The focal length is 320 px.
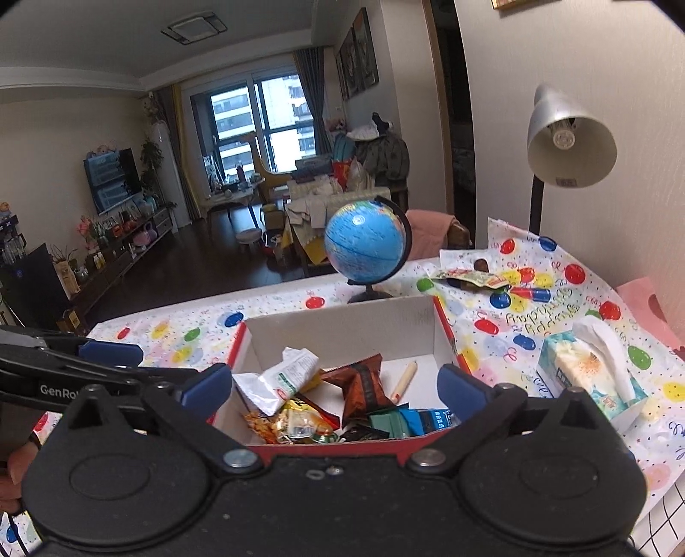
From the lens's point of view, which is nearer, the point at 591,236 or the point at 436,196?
the point at 591,236

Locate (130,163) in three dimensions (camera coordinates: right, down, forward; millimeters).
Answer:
(-2829, -1763, 3464)

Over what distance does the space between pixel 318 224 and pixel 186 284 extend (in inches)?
55.85

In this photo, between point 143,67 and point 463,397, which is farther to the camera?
point 143,67

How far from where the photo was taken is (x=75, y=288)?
2064 millimetres

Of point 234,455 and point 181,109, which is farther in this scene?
point 181,109

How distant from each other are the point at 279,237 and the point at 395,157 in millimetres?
1126

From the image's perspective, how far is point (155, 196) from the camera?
392.3 centimetres

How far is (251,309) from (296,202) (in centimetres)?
153.5

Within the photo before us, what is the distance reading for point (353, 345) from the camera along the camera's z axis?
0.465 metres

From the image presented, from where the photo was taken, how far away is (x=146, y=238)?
343.0 centimetres

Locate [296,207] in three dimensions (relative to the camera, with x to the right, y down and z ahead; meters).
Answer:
(-0.259, -0.552, 2.018)

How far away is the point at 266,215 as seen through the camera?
3265 millimetres

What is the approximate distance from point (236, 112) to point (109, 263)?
3.030 metres

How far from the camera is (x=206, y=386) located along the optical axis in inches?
4.09

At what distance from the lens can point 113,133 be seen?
303.8 centimetres

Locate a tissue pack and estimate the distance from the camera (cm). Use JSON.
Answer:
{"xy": [587, 372], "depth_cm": 28.2}

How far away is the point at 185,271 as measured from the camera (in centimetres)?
289.5
